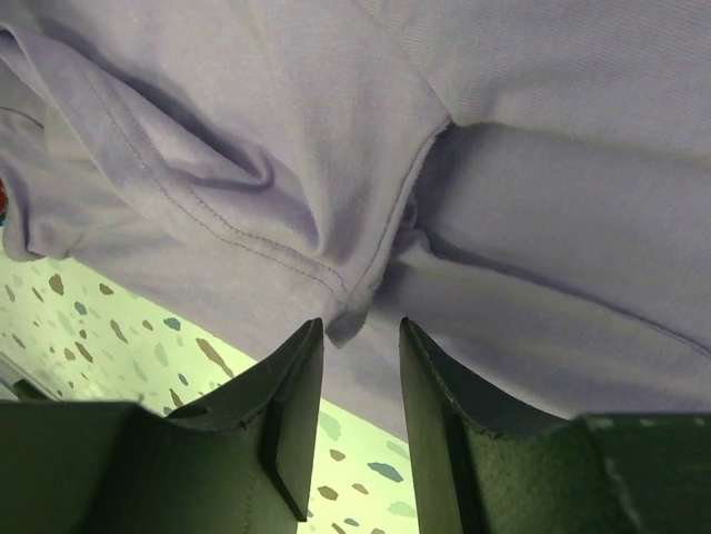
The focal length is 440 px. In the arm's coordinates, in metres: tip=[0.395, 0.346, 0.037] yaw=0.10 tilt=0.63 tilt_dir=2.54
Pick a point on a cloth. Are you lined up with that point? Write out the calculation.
Cloth: at (220, 152)
Going straight down, the gripper lands at: (368, 317)
Gap right in the image ≈ -0.065 m
Gap up in the image ≈ 0.049 m
Image right, in the arm's axes = (cos(yaw), sin(yaw)) = (cos(0.10), sin(0.10)) = (0.995, 0.100)
Image up, in the arm's axes = (-sin(yaw), cos(yaw)) = (-0.100, 0.995)
Move = gap right * image right + gap up * image up = -0.065 * (0.995, 0.100) + 0.049 * (-0.100, 0.995) = (-0.070, 0.042) m
Target = tip + move = (0.395, 0.346) + (-0.070, 0.042) = (0.325, 0.388) m
Length of the move = sqrt((-0.070)^2 + 0.042^2) = 0.082 m
Lined up (within 0.02 m)? 0.082 >= 0.02, so no
